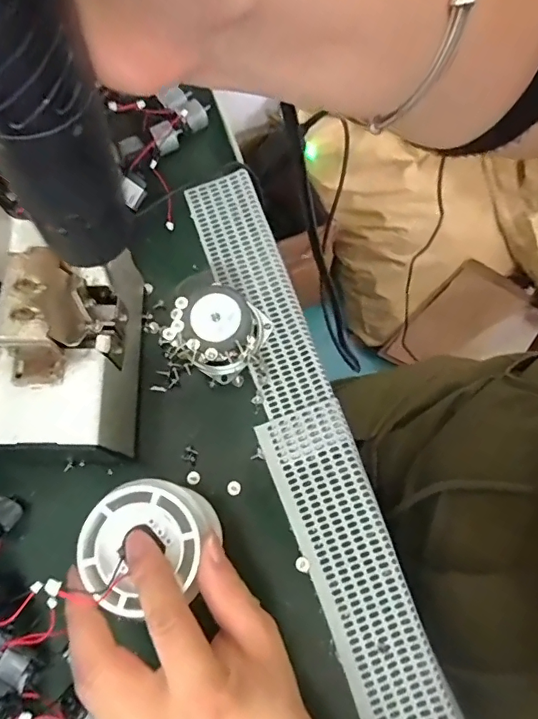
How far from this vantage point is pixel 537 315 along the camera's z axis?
1.00 m

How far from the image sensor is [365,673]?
0.884ft

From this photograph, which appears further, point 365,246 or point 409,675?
point 365,246

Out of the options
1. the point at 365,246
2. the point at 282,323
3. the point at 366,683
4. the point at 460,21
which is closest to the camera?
the point at 460,21

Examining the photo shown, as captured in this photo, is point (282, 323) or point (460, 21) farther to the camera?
point (282, 323)

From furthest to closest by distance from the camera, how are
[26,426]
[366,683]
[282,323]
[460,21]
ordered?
[282,323]
[366,683]
[26,426]
[460,21]

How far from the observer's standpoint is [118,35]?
0.400ft

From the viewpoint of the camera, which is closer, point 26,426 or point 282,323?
point 26,426

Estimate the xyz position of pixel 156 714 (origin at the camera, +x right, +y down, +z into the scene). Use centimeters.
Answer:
(-4.4, 13.9, 18.2)

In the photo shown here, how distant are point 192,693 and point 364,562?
0.14 metres

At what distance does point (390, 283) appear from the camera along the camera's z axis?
3.037 ft

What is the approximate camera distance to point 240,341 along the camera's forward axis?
296 millimetres

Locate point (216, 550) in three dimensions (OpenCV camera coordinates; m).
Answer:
(-0.023, 0.085, 0.210)

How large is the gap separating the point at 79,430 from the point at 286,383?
13.7 centimetres

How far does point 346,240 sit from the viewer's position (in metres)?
0.94

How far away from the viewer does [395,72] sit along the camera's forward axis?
0.535ft

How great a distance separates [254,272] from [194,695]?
247mm

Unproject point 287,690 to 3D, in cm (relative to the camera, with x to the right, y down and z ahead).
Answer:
(0.8, 14.9, 21.3)

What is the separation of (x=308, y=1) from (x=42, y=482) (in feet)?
0.94

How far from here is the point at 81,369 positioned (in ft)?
0.77

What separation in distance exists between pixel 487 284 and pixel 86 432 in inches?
34.39

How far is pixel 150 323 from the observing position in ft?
1.06

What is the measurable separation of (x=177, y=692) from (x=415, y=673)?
15.5 centimetres
